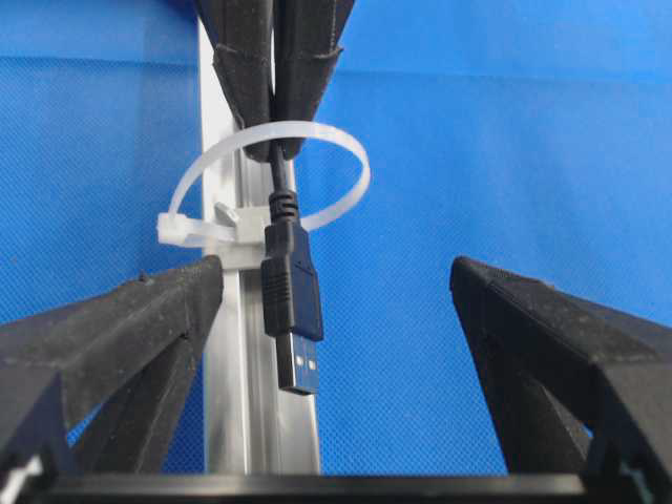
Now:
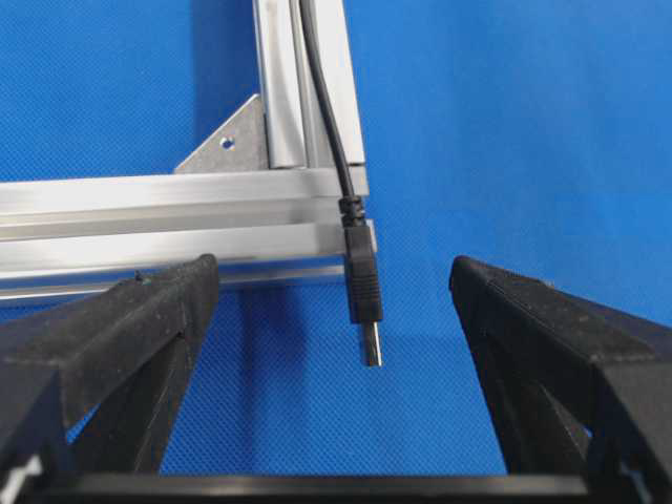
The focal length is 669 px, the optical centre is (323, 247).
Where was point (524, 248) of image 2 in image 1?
out of view
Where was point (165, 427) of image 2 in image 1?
on the gripper
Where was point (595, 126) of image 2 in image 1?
out of view
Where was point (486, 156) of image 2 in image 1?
out of view
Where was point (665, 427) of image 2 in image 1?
on the gripper
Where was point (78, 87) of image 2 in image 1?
out of view
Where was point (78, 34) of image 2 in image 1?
out of view
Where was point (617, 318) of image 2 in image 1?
on the gripper
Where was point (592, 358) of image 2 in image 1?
on the gripper
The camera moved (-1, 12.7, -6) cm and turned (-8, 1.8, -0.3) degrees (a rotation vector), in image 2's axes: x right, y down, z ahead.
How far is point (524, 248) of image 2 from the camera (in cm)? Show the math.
In image 1: out of view, so can't triangulate
Depth ≈ 23.6 cm
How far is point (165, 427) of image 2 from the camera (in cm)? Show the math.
In image 1: it moves with the camera, so can't triangulate
Depth ≈ 13.0 cm
